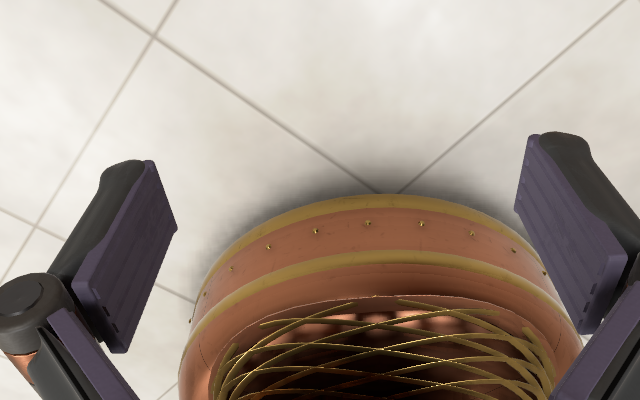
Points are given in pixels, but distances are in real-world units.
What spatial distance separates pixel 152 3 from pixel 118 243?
18.39 inches

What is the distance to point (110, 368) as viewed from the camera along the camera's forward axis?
82mm

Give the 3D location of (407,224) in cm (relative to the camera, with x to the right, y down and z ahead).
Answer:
(10.3, 2.9, 58.3)

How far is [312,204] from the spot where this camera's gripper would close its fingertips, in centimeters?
49.7

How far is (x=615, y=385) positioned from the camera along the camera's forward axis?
72mm

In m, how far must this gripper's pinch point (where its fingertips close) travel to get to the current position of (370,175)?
0.507

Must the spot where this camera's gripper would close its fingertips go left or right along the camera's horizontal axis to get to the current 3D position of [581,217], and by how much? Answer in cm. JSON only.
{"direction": "right", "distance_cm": 4.8}

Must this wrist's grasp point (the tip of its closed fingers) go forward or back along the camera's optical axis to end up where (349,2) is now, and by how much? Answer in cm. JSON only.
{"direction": "forward", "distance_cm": 36.9}

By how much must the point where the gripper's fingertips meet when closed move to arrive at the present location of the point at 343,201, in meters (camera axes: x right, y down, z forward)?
(0.024, 0.007, 0.484)

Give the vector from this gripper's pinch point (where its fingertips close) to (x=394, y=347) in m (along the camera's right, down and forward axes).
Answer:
(0.072, 0.157, 0.375)

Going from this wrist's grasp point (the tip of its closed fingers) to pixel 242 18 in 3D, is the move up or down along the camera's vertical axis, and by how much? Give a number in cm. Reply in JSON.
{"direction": "up", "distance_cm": 18.4}

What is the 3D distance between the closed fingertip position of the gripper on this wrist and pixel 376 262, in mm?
406

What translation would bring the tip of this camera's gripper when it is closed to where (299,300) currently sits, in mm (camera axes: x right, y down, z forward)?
(-27, 112, 393)

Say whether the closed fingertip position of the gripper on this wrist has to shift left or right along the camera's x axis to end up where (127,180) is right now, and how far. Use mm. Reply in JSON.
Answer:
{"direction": "left", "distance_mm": 53}

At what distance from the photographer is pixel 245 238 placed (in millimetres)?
658

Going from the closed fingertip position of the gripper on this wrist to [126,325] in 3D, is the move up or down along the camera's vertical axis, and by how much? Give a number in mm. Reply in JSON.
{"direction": "down", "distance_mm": 33}

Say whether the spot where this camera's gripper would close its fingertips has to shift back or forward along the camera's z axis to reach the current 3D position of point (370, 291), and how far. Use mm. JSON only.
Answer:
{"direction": "forward", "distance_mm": 380}

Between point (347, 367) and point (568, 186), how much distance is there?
0.490m

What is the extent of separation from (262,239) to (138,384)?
1.677 ft

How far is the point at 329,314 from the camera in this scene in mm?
502
